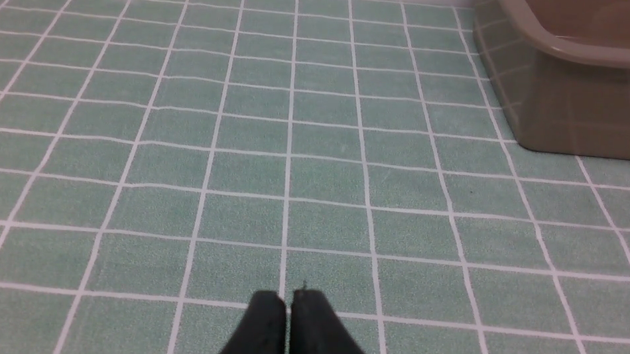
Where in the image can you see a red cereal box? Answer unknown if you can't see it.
unknown
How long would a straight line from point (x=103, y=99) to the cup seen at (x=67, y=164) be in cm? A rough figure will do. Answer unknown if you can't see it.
unknown
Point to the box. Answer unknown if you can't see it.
(x=593, y=105)
